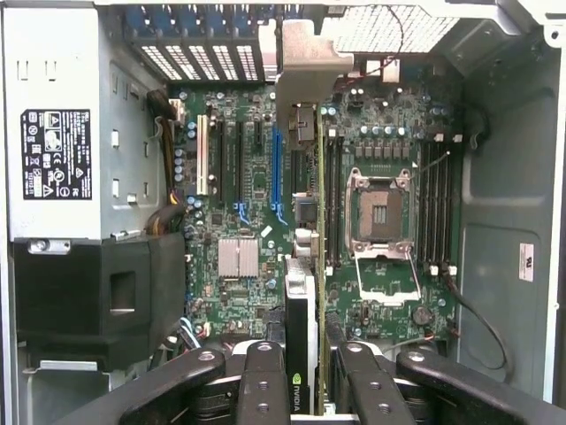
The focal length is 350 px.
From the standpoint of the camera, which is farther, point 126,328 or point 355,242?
point 355,242

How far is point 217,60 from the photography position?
32.1 cm

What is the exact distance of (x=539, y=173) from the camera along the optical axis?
0.272 meters

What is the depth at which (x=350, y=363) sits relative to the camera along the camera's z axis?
96mm

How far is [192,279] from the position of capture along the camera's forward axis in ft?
1.298

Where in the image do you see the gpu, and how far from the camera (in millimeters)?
(298,336), 122 millimeters

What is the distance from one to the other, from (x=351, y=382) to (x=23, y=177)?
26.9 centimetres

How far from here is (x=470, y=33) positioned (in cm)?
28.8

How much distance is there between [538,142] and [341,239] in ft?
0.653

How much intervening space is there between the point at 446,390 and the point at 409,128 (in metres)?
0.345

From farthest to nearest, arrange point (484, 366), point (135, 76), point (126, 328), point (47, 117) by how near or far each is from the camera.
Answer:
point (484, 366), point (135, 76), point (126, 328), point (47, 117)

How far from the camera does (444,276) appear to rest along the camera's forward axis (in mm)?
377

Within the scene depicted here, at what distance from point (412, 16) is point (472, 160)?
173 millimetres

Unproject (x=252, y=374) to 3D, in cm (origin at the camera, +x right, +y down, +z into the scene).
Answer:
(-0.8, 4.0, 8.9)

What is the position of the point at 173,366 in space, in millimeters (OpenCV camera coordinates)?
(-29, 40, 93)

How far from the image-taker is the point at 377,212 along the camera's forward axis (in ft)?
1.278

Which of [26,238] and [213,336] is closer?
[26,238]

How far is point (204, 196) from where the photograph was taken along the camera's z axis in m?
0.392
